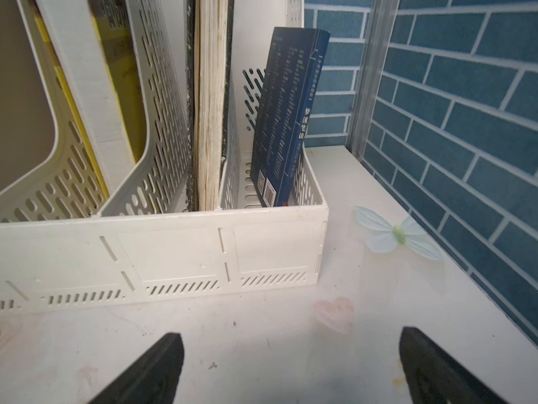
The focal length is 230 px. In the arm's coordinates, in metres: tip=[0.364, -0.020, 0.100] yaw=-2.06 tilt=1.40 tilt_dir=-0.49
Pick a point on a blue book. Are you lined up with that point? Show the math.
Blue book: at (284, 115)
Going straight down, the gripper lands: below the image
Error right in the image ≈ -0.001 m
Error up in the image ≈ 0.199 m
Image right, in the arm's axes = (cos(yaw), sin(yaw)) = (cos(-2.06), sin(-2.06)) = (-0.470, -0.883)
Image up, in the arm's axes = (-sin(yaw), cos(yaw)) = (0.883, -0.470)
Move = error right × image right + error up × image up = -0.001 × (-0.470, -0.883) + 0.199 × (0.883, -0.470) = (0.176, -0.093) m
Target = tip + move = (0.364, -0.020) + (0.176, -0.093) = (0.540, -0.113) m
Distance to move = √(0.176² + (-0.093)²) = 0.199 m
Lined up (within 0.02 m)? 0.199 ≥ 0.02, so no
